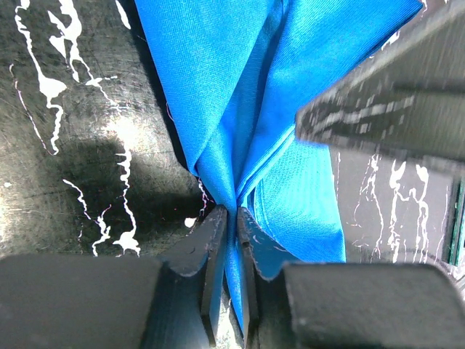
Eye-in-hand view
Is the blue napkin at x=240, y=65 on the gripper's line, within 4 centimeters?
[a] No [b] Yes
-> [a]
